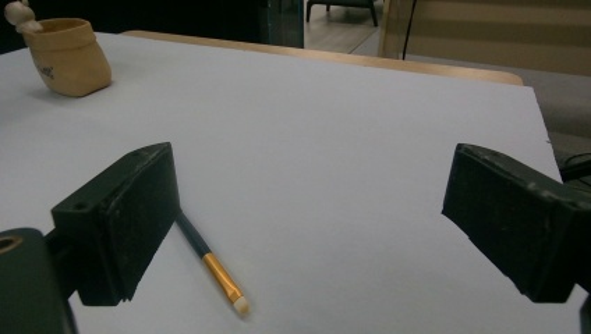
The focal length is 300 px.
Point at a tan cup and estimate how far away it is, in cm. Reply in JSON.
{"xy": [67, 56], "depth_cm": 34.8}
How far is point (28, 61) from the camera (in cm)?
49.5
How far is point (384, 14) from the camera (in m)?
1.458
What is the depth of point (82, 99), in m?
0.372
